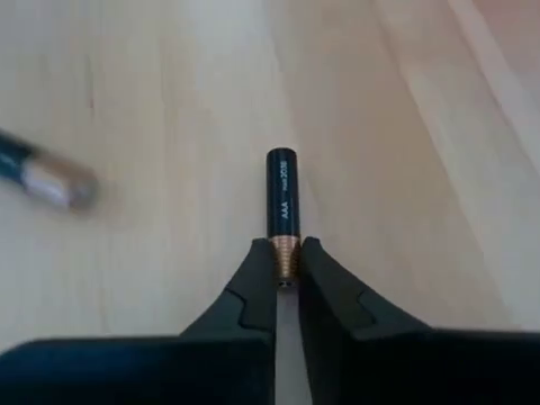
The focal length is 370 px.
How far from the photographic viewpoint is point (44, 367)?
0.033m

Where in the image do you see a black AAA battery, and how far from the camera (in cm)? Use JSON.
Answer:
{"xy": [281, 194], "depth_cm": 10.9}

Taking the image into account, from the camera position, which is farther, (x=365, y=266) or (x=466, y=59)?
(x=466, y=59)

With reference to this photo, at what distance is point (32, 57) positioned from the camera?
0.430 ft

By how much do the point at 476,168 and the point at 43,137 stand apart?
0.488ft

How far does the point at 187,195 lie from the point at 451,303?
87mm

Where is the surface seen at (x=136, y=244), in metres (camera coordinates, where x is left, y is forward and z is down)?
(0.041, 0.109, 0.013)

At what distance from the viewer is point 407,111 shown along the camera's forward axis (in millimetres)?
135

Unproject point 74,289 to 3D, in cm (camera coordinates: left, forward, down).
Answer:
(5.7, 10.2, 2.5)

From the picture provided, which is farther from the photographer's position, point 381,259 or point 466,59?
point 466,59

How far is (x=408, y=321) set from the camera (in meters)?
0.063

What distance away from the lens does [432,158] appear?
129 mm

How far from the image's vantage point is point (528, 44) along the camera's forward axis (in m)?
0.153

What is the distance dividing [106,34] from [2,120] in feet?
0.166

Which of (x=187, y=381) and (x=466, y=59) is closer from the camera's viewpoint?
(x=187, y=381)

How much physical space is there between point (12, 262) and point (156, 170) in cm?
5.1

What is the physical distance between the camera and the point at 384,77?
0.141m

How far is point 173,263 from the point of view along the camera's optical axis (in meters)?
0.107
